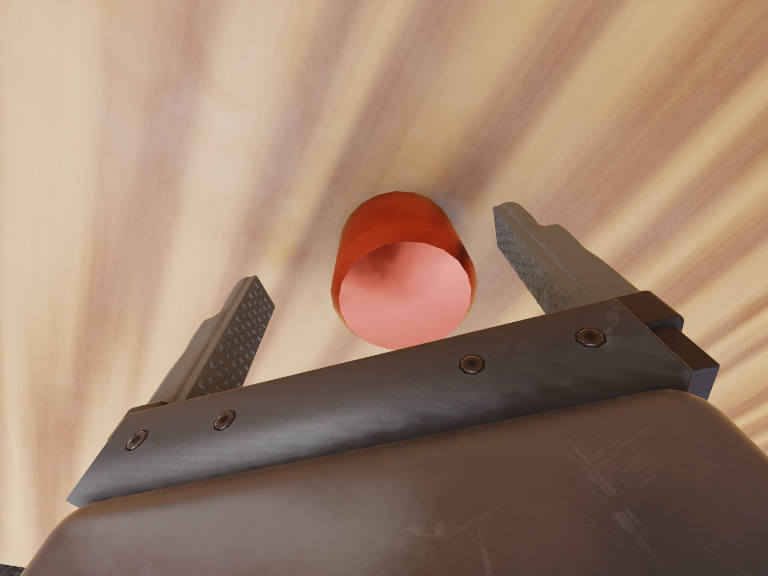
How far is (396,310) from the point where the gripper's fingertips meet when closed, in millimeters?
27

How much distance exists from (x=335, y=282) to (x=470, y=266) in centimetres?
5.6

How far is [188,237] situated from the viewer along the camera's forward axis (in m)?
0.176

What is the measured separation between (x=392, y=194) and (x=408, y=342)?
72 mm

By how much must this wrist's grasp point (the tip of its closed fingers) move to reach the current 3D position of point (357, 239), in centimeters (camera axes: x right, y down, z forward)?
(-0.7, -0.7, -2.2)

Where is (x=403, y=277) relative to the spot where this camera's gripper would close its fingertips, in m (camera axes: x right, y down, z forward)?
(0.012, 0.009, -0.021)

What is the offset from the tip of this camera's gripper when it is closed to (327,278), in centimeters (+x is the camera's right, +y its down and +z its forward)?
(-2.8, 0.7, 3.7)

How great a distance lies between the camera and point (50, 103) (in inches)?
5.55

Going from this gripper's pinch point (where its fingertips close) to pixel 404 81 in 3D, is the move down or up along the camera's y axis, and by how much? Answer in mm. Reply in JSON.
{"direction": "up", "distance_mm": 74}

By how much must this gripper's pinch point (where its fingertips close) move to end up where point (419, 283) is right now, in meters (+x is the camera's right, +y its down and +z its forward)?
(0.019, 0.011, -0.019)

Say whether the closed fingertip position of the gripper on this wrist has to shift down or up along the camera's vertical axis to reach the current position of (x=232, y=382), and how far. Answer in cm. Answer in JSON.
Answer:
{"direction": "down", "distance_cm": 4.7}

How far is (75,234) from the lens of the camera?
0.568 ft

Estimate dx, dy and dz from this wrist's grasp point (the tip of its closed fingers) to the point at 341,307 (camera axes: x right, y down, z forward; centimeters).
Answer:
(-1.4, 2.1, -1.4)

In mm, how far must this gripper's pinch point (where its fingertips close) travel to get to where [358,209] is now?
29

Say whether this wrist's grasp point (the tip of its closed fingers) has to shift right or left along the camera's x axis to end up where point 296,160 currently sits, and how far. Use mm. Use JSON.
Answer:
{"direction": "left", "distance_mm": 37}

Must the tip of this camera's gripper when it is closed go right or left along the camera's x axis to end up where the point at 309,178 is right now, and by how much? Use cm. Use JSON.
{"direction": "left", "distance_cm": 3.2}

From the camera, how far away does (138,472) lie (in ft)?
0.207

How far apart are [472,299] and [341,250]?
0.199 feet

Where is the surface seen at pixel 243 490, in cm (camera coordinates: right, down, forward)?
(-2.2, 3.2, 5.3)

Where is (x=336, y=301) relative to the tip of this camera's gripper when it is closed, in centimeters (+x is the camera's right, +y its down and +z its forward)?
(-1.6, 1.9, -1.3)
